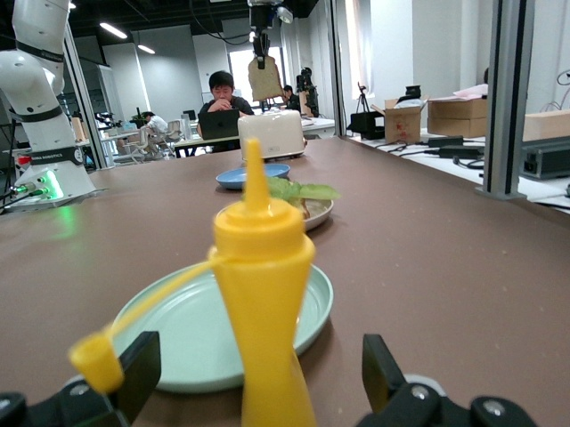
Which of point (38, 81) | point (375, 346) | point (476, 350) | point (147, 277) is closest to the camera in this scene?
point (375, 346)

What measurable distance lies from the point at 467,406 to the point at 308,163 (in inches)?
38.04

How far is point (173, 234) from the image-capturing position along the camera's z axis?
0.602 meters

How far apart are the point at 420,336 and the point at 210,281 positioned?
226 millimetres

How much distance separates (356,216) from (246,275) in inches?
19.07

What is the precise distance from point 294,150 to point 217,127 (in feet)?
5.625

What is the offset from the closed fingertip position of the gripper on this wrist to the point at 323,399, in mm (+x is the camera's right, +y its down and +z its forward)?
(35, 64, 66)

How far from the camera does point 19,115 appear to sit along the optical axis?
0.912 m

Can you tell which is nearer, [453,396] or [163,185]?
[453,396]

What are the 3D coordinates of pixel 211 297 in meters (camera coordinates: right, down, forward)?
(-0.080, 0.088, 0.365)

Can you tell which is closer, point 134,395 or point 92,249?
point 134,395

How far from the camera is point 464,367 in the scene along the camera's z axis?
24.1 centimetres

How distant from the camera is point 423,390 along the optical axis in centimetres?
10.3

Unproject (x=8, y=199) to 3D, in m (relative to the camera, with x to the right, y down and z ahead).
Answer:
(-0.803, -0.044, 0.983)

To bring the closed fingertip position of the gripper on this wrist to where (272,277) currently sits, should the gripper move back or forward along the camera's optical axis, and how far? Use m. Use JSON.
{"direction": "back", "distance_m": 0.054}

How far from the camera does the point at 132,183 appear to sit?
1156 millimetres

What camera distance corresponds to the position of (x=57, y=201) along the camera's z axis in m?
0.945

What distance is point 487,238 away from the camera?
434 millimetres

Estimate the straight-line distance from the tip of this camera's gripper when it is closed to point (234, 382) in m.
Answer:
0.088

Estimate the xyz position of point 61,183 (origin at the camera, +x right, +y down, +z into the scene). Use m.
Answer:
(-0.643, -0.090, 0.975)

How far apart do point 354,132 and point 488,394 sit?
4.840 feet

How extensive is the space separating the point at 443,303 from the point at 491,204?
0.316 m

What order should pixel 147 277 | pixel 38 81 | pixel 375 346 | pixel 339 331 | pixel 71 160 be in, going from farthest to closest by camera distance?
pixel 71 160, pixel 38 81, pixel 147 277, pixel 339 331, pixel 375 346

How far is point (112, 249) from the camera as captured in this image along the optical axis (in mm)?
564

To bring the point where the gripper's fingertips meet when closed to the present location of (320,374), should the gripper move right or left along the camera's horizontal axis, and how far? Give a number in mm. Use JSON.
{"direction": "right", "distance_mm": 35}

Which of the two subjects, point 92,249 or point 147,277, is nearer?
point 147,277

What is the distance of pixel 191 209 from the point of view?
747mm
